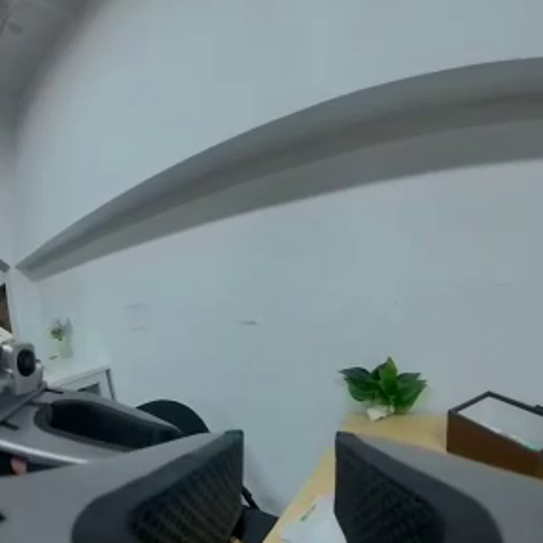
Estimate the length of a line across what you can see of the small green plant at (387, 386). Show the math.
Actual size ≈ 18.5 cm
Edges: (352, 367), (415, 401)
Size in the image = √((415 - 352)² + (401 - 367)²) = 72 px
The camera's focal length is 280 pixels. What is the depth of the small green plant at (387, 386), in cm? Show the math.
Depth = focal length × actual size / size in the image = 280 × 18.5 / 72 = 71.9 cm
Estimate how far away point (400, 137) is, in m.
0.633
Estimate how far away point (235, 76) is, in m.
0.656
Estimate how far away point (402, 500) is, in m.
0.065
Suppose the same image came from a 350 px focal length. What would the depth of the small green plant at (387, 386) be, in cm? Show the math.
Depth = focal length × actual size / size in the image = 350 × 18.5 / 72 = 89.9 cm
